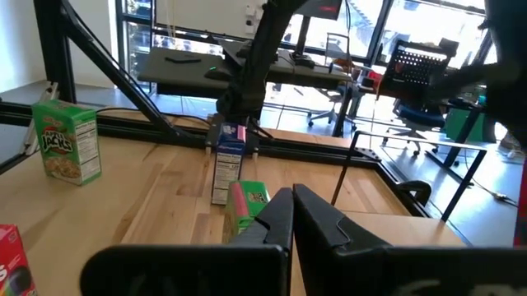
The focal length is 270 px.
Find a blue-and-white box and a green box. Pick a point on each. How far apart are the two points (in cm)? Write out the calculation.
Blue-and-white box: pixel (229, 149), depth ≈ 40.1 cm
Green box: pixel (248, 196), depth ≈ 28.2 cm
Gap in the image plane ≈ 6.2 cm
Depth gap = 40.1 - 28.2 = 11.9 cm
Straight-line distance = √(gap in the image plane² + depth gap²) = √(6.2² + 11.9²) = 13.4 cm
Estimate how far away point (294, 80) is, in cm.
103.1
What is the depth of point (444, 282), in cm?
3.6
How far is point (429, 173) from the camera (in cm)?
288.5
